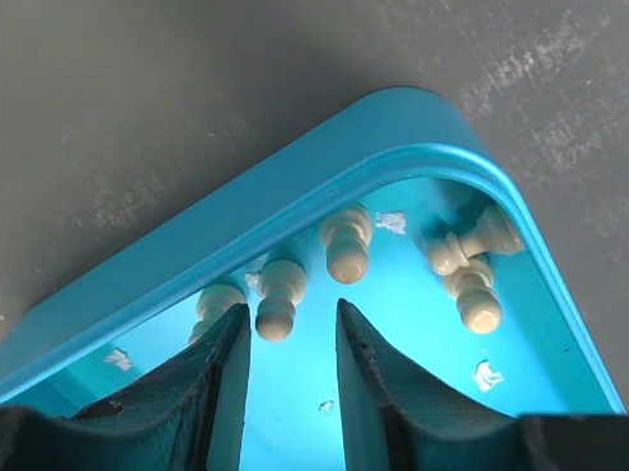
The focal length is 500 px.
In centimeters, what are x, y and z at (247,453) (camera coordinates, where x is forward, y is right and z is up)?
(20.8, -2.9, -9.3)

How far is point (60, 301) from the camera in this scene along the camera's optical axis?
0.527 feet

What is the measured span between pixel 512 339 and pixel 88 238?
0.15 meters

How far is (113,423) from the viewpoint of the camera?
0.208 ft

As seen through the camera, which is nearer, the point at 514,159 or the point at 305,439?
the point at 514,159

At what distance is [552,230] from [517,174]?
23 millimetres

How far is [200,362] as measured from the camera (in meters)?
0.10

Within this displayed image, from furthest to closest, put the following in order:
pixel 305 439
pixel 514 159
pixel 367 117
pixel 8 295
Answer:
pixel 305 439
pixel 8 295
pixel 514 159
pixel 367 117

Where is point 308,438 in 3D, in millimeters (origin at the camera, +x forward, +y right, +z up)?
(202, -3, -83)

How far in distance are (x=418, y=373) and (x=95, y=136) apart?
0.386 ft

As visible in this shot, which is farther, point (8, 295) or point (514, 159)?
point (8, 295)

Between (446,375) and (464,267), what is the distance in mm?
54

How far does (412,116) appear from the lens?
11.0cm

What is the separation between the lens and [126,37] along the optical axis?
0.14 meters

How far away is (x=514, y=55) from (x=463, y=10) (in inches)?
0.72

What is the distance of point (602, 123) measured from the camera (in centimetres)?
13.9

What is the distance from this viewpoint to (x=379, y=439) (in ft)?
0.22

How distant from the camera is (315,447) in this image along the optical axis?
0.668 feet

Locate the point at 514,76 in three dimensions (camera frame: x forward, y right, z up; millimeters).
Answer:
(135, 54, 43)

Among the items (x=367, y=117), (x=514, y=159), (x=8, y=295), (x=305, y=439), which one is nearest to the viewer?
(x=367, y=117)

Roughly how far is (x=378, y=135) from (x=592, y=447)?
8.0 cm

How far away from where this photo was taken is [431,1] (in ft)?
0.42

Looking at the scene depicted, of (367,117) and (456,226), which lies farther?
(456,226)
